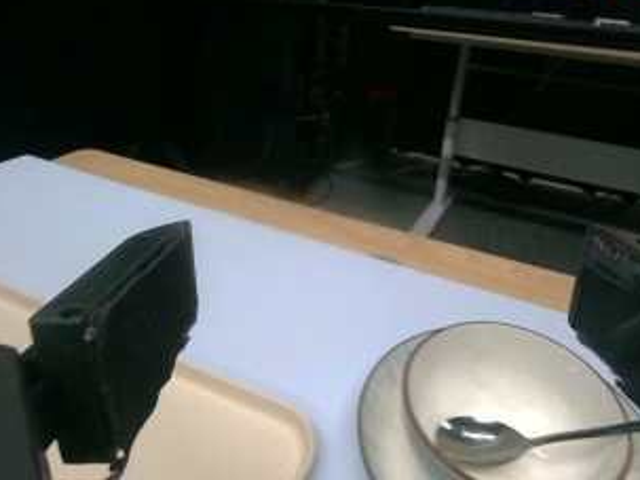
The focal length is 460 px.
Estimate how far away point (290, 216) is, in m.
0.590
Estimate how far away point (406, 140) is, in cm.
225.2
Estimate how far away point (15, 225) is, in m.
0.508
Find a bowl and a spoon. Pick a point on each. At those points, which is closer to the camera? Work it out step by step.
Bowl: at (488, 371), depth ≈ 28.6 cm
Spoon: at (488, 436), depth ≈ 25.6 cm
Comparison: 25.6 < 28.6
Closer to the camera: spoon
